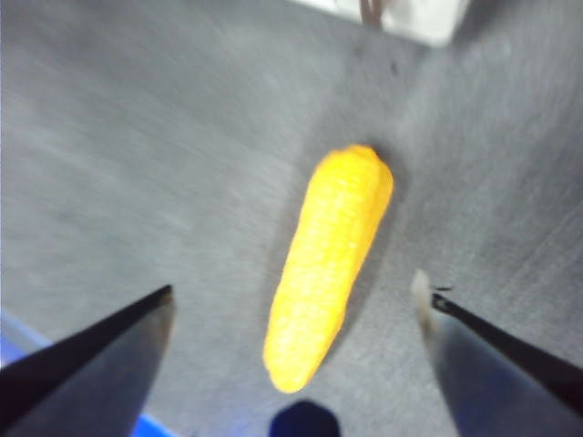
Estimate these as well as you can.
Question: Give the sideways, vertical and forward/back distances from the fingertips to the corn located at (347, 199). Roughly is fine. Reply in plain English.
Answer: 2 cm right, 1 cm up and 8 cm forward, relative to the hand.

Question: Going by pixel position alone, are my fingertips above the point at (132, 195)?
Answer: No.

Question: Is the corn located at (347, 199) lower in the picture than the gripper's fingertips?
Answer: No.

